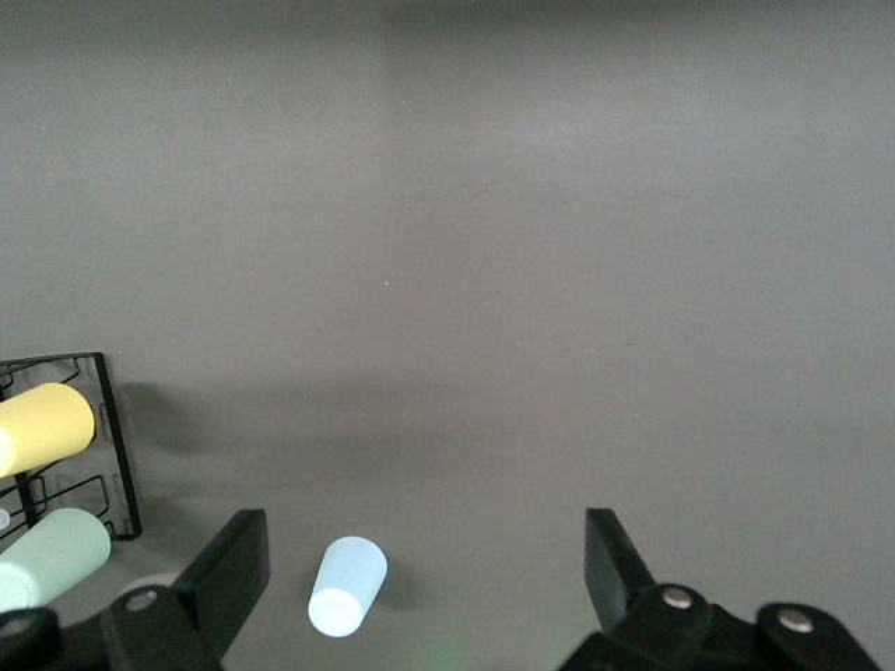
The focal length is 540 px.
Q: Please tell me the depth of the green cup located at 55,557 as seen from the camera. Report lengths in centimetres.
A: About 50.5 cm from the camera.
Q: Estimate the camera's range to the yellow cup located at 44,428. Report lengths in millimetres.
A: It's roughly 491 mm from the lens.
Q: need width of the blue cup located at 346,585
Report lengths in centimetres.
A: Just about 6.6 cm.
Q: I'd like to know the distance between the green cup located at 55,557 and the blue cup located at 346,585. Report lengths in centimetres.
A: 27.3 cm
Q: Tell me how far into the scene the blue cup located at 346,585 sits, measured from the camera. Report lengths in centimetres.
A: It's about 55.2 cm away.
